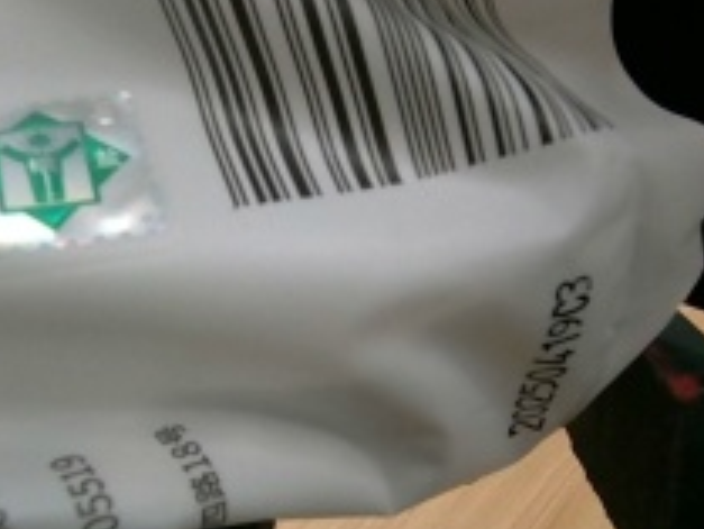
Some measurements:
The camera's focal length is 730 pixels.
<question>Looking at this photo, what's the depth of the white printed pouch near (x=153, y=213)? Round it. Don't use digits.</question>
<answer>six centimetres</answer>
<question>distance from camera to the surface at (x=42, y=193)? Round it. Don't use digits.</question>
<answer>six centimetres</answer>
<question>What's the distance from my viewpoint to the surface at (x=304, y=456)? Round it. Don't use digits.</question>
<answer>six centimetres</answer>
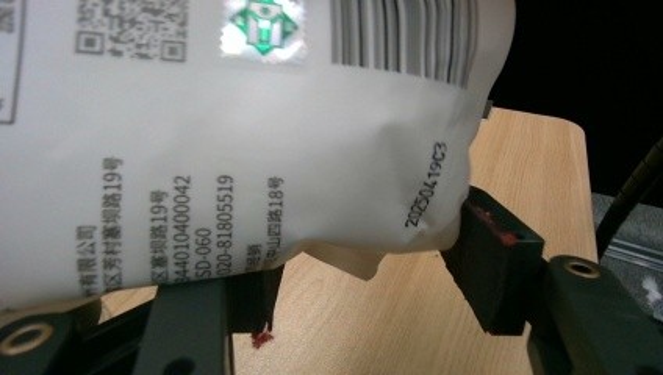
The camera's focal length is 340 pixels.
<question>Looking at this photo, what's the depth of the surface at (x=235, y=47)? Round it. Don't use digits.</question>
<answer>six centimetres</answer>
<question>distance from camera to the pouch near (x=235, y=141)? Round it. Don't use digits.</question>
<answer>seven centimetres</answer>
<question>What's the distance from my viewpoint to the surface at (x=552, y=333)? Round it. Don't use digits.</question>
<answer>seven centimetres</answer>
